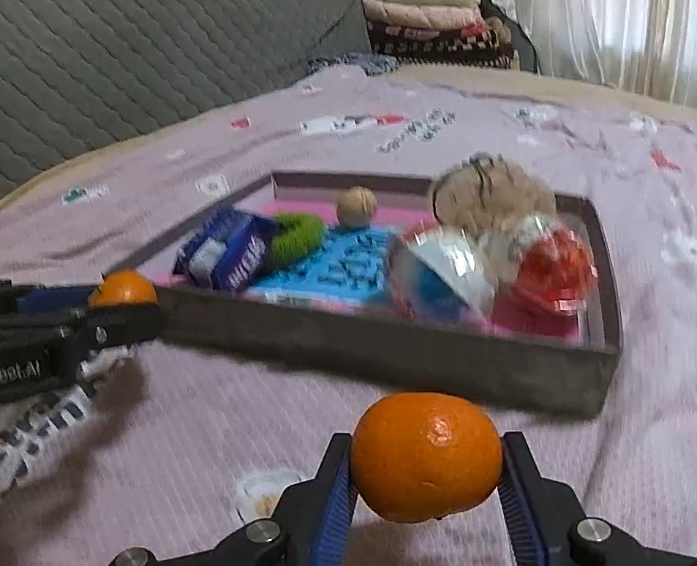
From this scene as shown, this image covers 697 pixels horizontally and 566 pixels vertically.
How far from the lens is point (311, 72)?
140.0 centimetres

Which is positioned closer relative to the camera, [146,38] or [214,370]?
[214,370]

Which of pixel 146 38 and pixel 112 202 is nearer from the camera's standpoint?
pixel 112 202

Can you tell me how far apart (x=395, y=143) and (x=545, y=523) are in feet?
1.879

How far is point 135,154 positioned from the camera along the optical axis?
0.668 meters

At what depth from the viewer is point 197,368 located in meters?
0.232

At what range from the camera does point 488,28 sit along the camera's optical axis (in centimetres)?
175.1

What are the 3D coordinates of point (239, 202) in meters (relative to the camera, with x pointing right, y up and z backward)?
(-0.103, 0.075, -0.407)

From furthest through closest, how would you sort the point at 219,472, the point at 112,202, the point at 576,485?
the point at 112,202, the point at 219,472, the point at 576,485

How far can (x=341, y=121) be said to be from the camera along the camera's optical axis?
2.298 ft

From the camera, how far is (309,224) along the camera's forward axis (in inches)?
12.96

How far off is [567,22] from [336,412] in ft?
9.213

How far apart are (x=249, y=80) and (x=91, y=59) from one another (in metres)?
0.522

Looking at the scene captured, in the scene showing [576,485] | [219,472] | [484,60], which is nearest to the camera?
[576,485]

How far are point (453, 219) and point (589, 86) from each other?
1.468m

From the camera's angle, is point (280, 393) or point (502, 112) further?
point (502, 112)

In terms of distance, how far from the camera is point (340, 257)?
1.049 ft

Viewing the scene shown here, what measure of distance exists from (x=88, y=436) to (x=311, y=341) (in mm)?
130

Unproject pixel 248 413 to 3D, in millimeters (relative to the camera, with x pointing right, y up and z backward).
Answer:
(-49, -60, -202)

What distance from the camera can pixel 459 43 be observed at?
1.744 m

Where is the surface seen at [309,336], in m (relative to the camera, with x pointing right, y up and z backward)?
(-0.019, -0.025, -0.214)

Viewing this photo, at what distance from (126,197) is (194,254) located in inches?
11.26

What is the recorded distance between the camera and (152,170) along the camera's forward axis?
1.897ft
